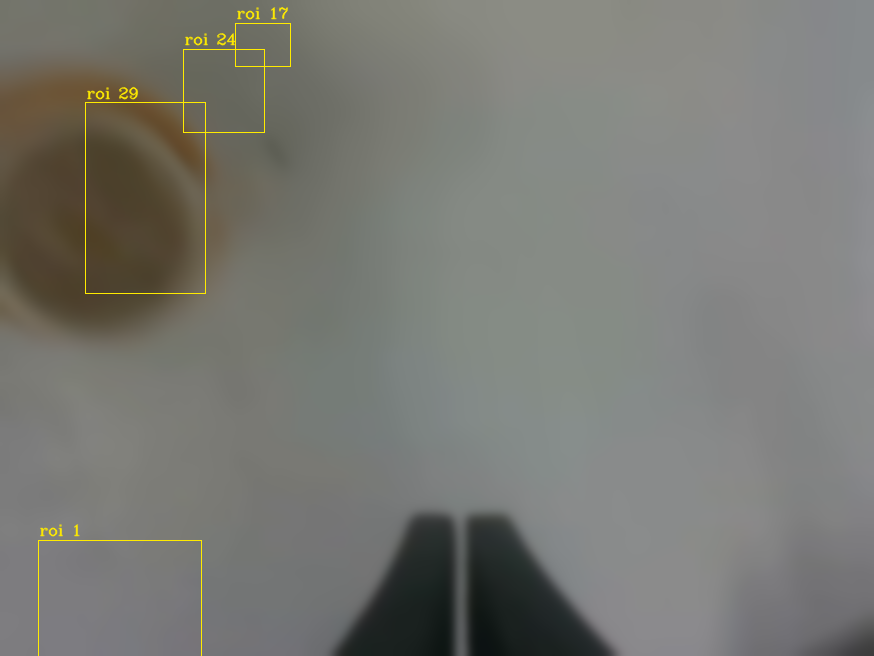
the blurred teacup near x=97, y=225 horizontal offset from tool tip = 4 inches left
